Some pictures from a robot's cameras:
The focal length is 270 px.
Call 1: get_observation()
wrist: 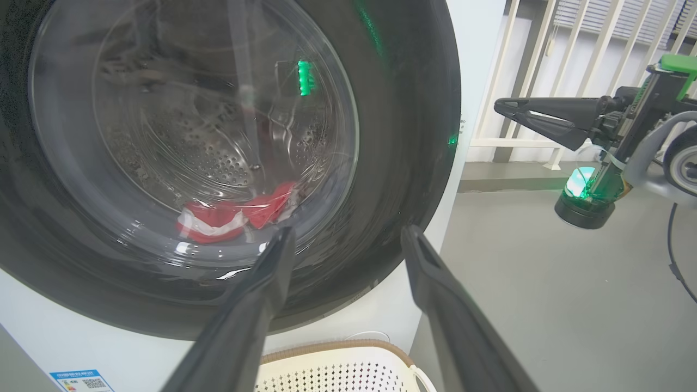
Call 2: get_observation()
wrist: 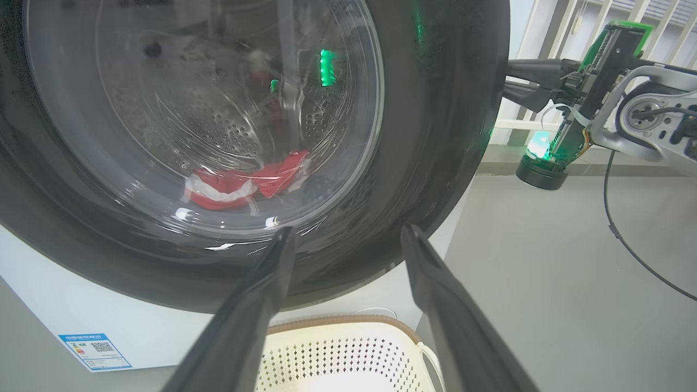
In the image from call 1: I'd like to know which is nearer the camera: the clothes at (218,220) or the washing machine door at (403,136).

Closer: the washing machine door

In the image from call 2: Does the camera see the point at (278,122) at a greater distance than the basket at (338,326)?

Nope

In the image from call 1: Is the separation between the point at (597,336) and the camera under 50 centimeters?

Nope

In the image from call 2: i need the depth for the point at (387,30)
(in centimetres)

It's 22.0 centimeters away.

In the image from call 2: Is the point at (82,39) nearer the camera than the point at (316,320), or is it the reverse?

Pretty sure it's the point at (82,39).

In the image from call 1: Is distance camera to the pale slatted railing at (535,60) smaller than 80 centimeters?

Nope

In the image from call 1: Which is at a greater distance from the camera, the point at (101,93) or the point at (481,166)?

The point at (481,166), I'd say.

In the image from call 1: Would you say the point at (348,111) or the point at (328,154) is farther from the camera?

the point at (328,154)

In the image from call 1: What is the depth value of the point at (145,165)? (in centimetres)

32.3 centimeters from the camera.

